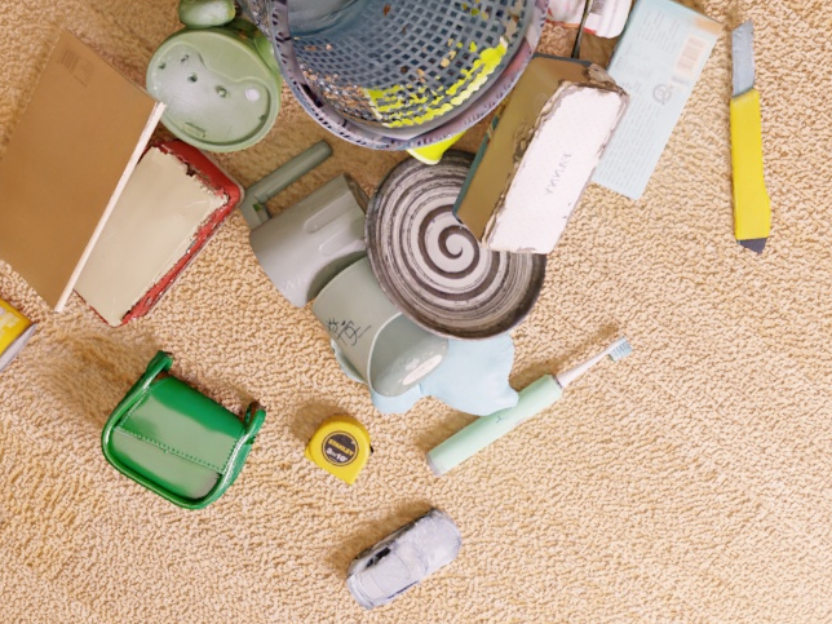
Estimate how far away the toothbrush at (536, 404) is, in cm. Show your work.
Edges: (428, 468), (626, 338)
True size across the line of sight ≈ 22.3 cm
Apparent size = √((626 − 428)² + (468 − 338)²) = 237 px
Focal length ≈ 1190 px
Depth = focal length × true size ÷ apparent size = 1190 × 22.3 ÷ 237 = 112.0 cm
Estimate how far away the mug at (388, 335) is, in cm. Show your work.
Edges: (328, 282), (421, 379)
True size across the line of sight ≈ 12.0 cm
Apparent size = √((421 − 328)² + (379 − 282)²) = 134 px
Depth = focal length × true size ÷ apparent size = 1190 × 12.0 ÷ 134 = 106.6 cm
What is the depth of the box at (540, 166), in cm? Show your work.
Edges: (587, 61), (491, 250)
True size across the line of sight ≈ 17.9 cm
Apparent size = √((587 − 491)² + (250 − 61)²) = 212 px
Depth = focal length × true size ÷ apparent size = 1190 × 17.9 ÷ 212 = 100.5 cm
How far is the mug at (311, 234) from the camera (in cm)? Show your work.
Edges: (271, 172), (343, 270)
True size across the line of sight ≈ 10.9 cm
Apparent size = √((343 − 271)² + (270 − 172)²) = 122 px
Depth = focal length × true size ÷ apparent size = 1190 × 10.9 ÷ 122 = 106.3 cm
